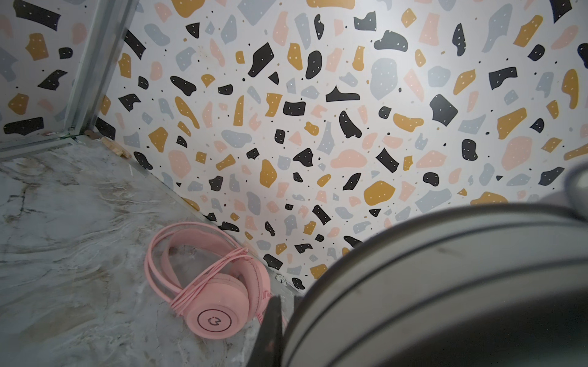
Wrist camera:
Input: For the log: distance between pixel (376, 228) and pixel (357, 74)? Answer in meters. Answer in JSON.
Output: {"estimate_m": 0.325}
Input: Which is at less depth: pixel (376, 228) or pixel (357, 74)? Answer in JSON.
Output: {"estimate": "pixel (357, 74)"}
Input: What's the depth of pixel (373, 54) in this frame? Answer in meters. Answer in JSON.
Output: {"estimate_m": 0.361}
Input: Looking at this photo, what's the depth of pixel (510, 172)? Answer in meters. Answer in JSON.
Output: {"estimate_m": 0.422}
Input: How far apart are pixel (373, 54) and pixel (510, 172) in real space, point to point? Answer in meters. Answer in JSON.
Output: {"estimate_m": 0.364}
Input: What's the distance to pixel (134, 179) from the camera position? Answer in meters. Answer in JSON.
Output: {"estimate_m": 0.437}
